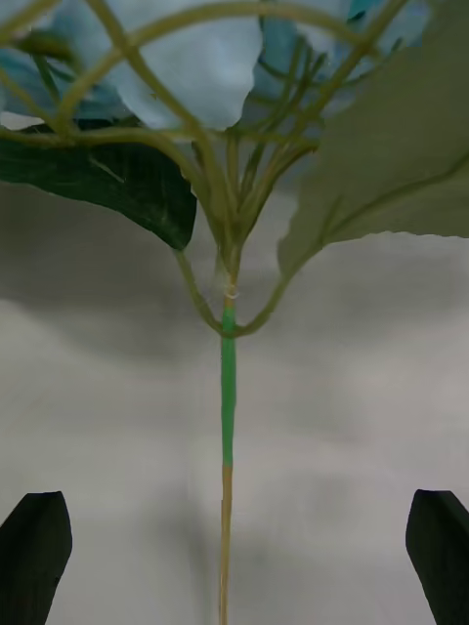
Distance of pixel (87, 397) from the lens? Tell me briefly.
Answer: Pixel (87, 397) lies at roughly 5.4 inches from the camera.
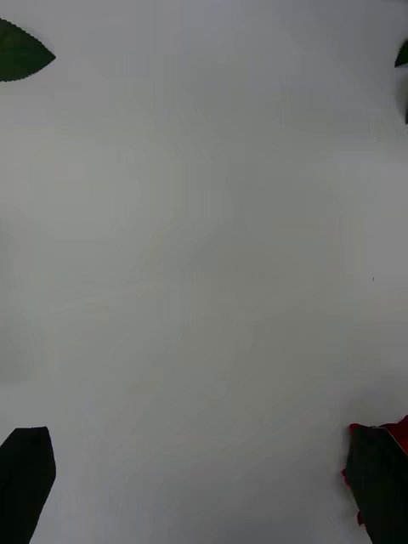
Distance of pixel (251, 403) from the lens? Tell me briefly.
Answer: Pixel (251, 403) lies at roughly 10.4 inches from the camera.
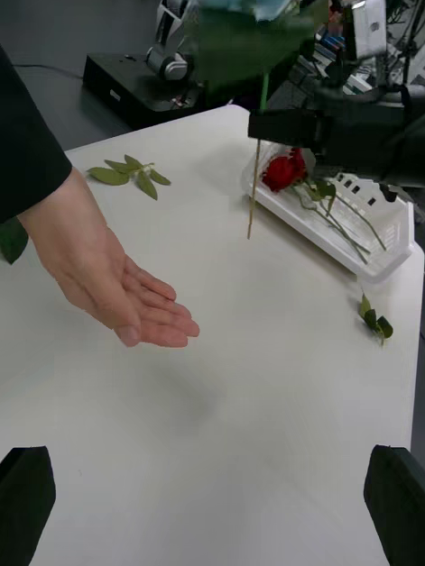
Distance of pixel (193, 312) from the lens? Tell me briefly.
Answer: Pixel (193, 312) lies at roughly 19.8 inches from the camera.
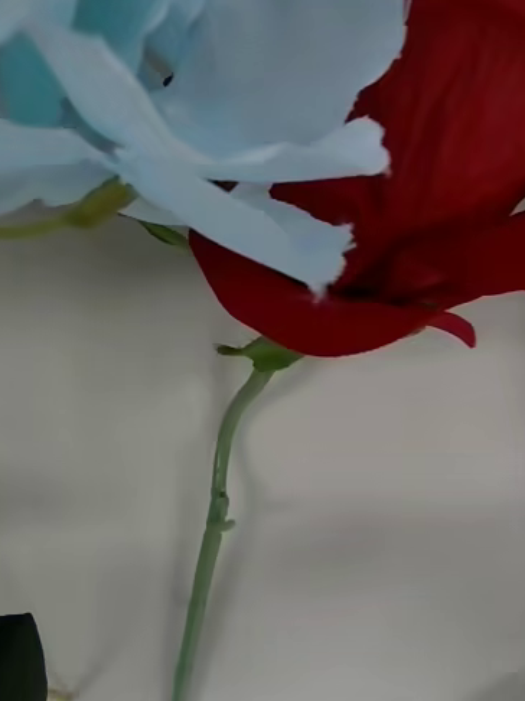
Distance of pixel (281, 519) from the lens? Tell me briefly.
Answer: Pixel (281, 519) lies at roughly 7.1 inches from the camera.
